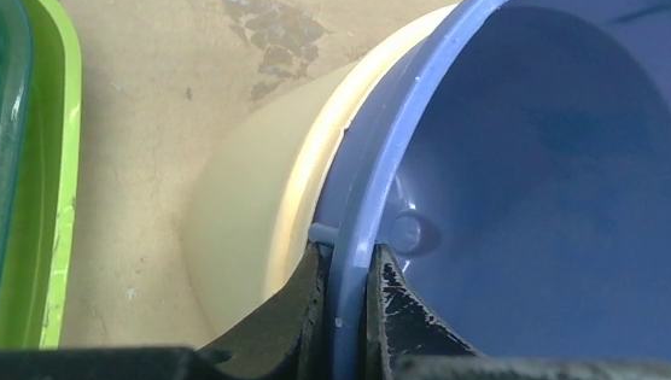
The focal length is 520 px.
camera-to-spot at pixel column 608, row 86 distance	224 millimeters
camera-to-bucket @ column 589, row 175 distance	250 millimeters
camera-to-spot at pixel column 116, row 3 distance	410 millimeters
